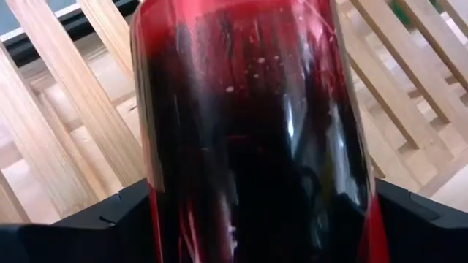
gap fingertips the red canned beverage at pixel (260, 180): 0.05 meters
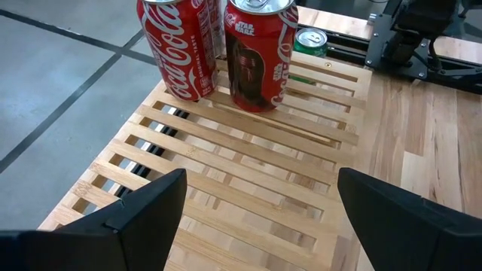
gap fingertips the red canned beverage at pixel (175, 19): 0.18 meters
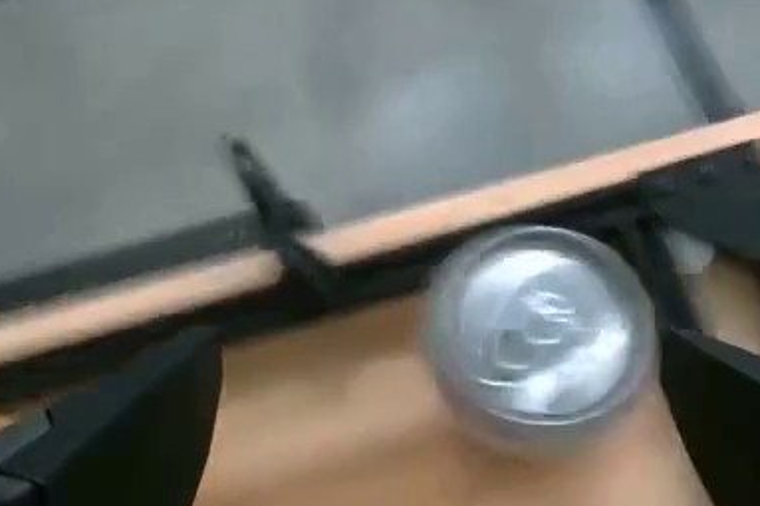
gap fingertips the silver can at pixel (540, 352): 0.07 meters
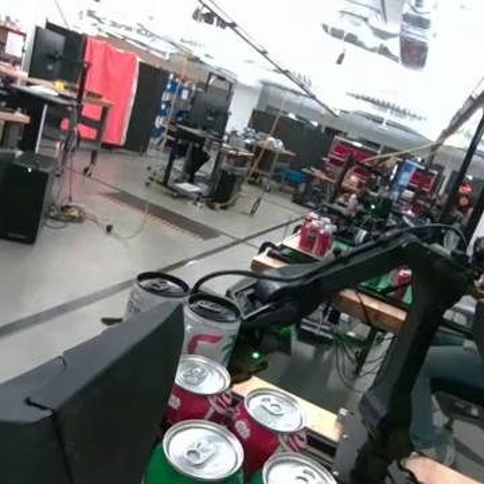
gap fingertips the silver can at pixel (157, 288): 0.35 meters
